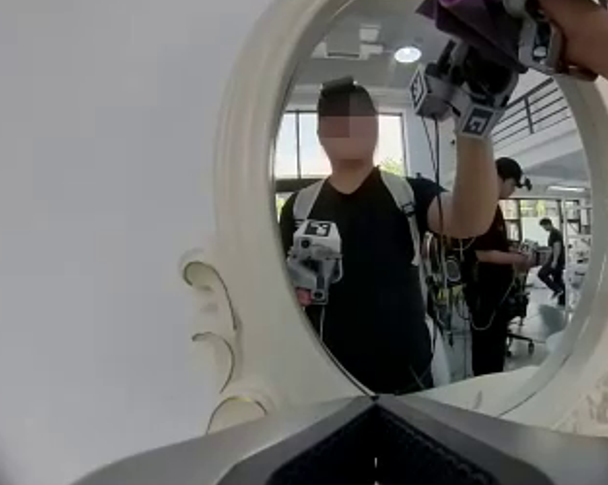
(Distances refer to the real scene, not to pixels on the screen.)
pixel (255,282) ↔ pixel (140,220) distance	12cm.
pixel (575,390) depth estimate	25cm.
lens-to-pixel (270,144) distance	25cm.
Distance (pixel (111,231), pixel (560,385))	54cm.
viewer distance to pixel (140,220)	26cm.
pixel (255,282) depth estimate	25cm.
pixel (560,385) camera range	26cm.
pixel (204,237) camera depth	26cm.
